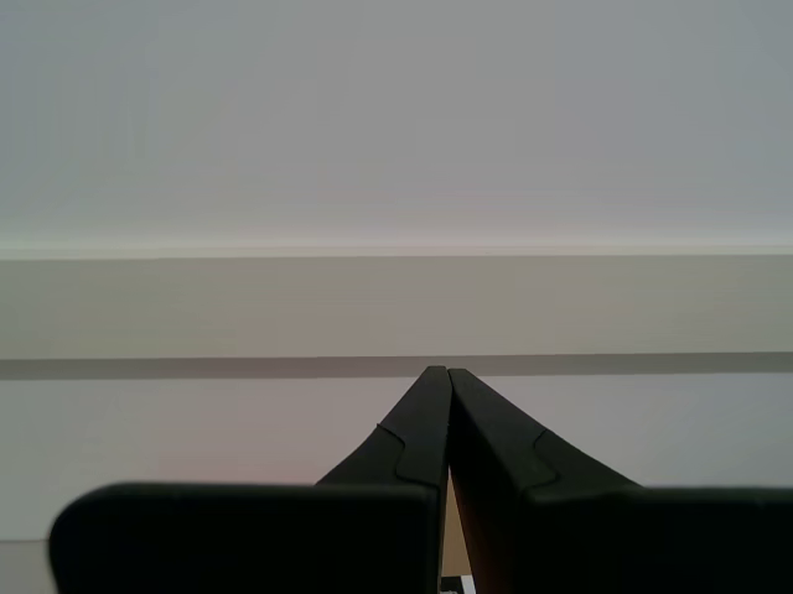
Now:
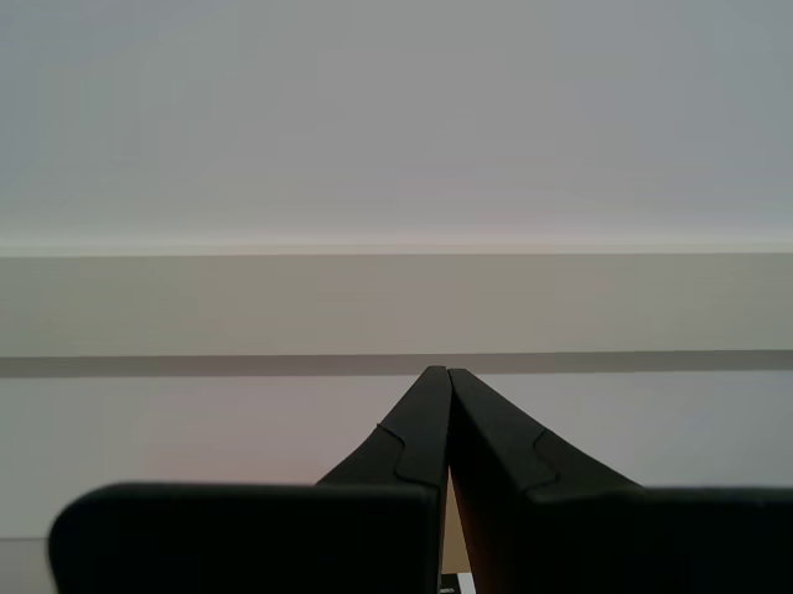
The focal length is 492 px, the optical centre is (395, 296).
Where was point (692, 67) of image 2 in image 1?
out of view
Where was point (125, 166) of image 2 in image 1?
out of view
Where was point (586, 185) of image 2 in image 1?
out of view
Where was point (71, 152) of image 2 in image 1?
out of view
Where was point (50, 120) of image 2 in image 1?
out of view
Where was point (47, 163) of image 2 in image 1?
out of view
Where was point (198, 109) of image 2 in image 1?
out of view
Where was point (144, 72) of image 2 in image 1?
out of view
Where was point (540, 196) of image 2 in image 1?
out of view
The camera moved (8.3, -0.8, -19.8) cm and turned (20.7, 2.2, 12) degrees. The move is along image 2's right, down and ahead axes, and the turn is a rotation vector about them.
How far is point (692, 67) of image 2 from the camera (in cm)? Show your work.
Same point in image 1: out of view, so can't triangulate
Depth ~ 29.3 cm
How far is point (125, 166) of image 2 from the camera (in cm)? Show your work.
Same point in image 1: out of view, so can't triangulate
Depth ~ 29.8 cm
